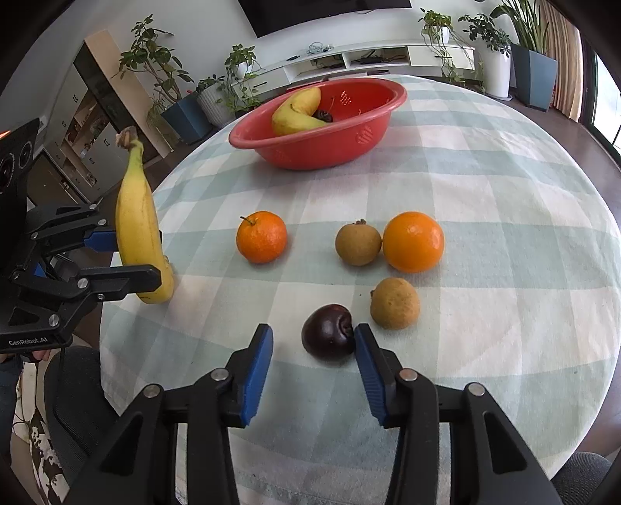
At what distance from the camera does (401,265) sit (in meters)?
0.128

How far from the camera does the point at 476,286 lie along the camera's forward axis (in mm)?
118

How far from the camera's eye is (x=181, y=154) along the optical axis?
84.10 inches

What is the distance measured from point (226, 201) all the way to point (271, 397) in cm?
21.1

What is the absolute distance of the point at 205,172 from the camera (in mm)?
316

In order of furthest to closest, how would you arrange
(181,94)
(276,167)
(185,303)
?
(181,94) > (276,167) > (185,303)

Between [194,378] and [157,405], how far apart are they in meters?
0.096

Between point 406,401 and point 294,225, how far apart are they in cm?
15.5

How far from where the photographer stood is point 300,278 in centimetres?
16.2

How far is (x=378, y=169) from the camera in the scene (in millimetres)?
197

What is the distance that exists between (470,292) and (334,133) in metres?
0.149

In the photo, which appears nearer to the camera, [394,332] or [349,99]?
[394,332]

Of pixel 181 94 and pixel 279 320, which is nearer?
pixel 279 320

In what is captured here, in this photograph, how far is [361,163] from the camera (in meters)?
0.207

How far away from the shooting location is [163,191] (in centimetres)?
34.8

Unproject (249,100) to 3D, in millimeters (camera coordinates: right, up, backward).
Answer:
(-541, 1489, -1658)

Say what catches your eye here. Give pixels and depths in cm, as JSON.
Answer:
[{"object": "dark plum", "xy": [329, 336], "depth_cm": 11.0}, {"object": "table", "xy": [505, 175], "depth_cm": 14.9}, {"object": "brown fruit", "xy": [395, 303], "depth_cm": 10.9}, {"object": "orange", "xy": [413, 241], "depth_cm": 11.9}, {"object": "red basket", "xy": [349, 144], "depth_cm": 18.3}]

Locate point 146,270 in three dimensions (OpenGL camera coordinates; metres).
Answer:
(-0.091, 0.000, -0.109)
